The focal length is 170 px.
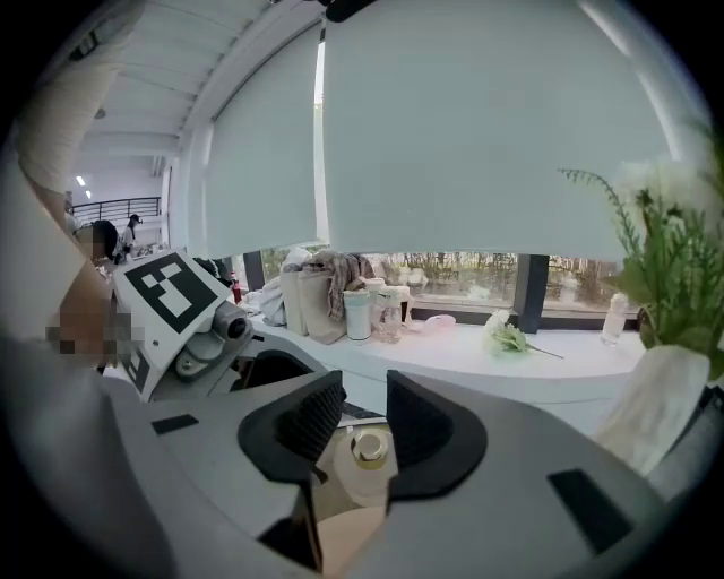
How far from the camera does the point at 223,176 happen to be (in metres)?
1.132

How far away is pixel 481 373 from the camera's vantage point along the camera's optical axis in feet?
1.233

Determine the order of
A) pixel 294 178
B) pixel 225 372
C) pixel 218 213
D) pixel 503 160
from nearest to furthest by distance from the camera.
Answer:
pixel 225 372 → pixel 503 160 → pixel 294 178 → pixel 218 213

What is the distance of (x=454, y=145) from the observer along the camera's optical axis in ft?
1.513

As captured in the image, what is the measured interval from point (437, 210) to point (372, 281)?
1.143 feet

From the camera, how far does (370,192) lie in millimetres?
645

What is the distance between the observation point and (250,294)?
3.134 feet

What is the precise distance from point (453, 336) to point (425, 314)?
0.564ft

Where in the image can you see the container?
(364, 454)

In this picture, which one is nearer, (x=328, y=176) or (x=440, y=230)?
(x=440, y=230)

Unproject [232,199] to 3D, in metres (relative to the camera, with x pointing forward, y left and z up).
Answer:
(1.096, 1.076, 0.721)

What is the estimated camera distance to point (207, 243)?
149.6cm

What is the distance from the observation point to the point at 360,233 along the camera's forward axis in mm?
705

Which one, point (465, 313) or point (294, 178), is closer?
point (465, 313)

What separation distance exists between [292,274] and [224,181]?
142.8cm

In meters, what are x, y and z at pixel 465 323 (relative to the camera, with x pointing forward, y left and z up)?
(0.645, -0.421, -0.151)

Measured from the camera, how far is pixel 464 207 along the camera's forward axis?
0.506 metres

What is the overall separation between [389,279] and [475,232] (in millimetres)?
488
